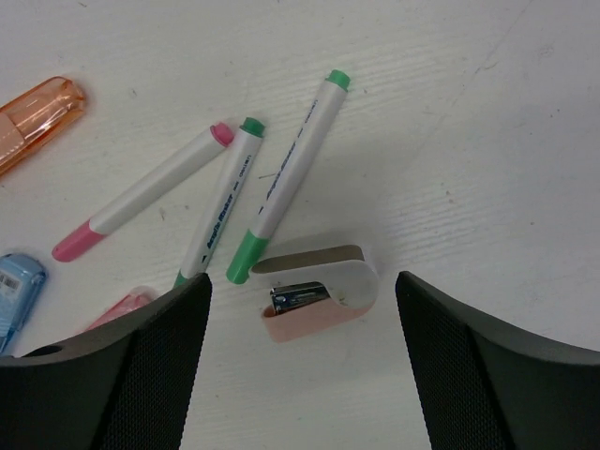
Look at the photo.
Is the distance from the camera to point (x=92, y=306) smaller than the distance from the camera to the pink stapler at pixel (x=319, y=286)? Return JSON.
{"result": false}

Does the green-tipped pen at pixel (x=282, y=179) lie beyond 8 cm of the camera? Return JSON.
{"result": true}

Is point (x=330, y=19) at a shallower depth than point (x=107, y=307)? Return JSON.
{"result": true}

How far into the scene is point (x=540, y=290), counting from the camera (cm)? Return JSON.
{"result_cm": 20.3}

Looking at this photo, what's the depth of point (x=275, y=333) (cm)? Return JSON.
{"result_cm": 19.4}

